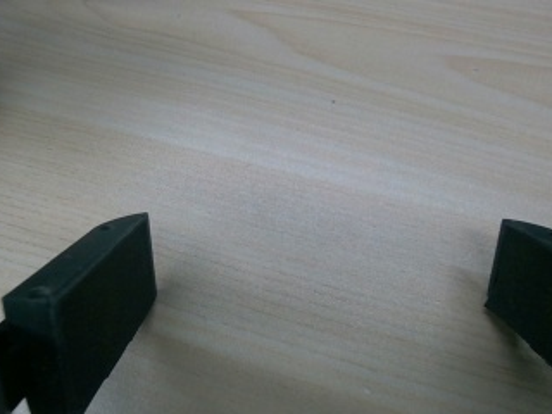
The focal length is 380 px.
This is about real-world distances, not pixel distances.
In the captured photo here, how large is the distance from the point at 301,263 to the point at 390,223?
1.7 centimetres

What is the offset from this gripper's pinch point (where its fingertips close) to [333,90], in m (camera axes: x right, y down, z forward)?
(0.000, -0.031, -0.033)

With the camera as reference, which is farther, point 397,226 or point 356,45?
point 356,45

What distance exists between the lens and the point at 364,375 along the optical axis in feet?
0.171

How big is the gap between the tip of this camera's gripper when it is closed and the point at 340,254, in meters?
0.051

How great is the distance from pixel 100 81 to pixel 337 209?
0.059 metres

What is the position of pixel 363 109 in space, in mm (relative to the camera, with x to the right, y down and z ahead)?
(18, -20, 76)

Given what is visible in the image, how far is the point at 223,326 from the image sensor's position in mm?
56

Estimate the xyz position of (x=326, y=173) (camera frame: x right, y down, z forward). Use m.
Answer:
(0.009, -0.006, 0.069)

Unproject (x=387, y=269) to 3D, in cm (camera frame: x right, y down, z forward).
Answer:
(1.8, 1.0, 6.0)

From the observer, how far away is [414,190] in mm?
67

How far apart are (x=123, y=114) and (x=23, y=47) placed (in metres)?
0.035

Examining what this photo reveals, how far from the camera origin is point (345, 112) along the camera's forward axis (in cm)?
7.6

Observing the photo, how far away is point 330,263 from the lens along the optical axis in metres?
0.060

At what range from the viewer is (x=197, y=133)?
2.92 inches

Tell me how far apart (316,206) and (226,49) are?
4.6cm

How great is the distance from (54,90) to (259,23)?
0.049 meters

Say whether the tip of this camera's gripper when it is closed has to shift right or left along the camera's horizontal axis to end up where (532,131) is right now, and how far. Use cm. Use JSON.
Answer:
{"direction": "right", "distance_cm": 3.9}

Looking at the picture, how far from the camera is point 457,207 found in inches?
2.55

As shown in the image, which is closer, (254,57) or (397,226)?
(397,226)

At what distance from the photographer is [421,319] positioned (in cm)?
5.6

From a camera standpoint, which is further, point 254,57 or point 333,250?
point 254,57

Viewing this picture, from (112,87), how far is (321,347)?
0.068 metres

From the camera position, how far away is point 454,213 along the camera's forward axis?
0.211 ft

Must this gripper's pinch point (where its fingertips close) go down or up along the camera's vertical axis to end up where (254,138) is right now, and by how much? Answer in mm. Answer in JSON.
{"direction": "up", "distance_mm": 20}
